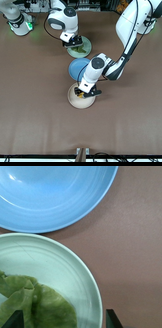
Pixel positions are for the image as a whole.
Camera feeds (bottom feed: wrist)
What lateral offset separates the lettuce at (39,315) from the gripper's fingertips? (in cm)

3.4 cm left, roughly.

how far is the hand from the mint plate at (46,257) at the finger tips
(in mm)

approx 70 mm

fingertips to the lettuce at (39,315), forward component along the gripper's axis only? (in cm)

2.2 cm ahead.

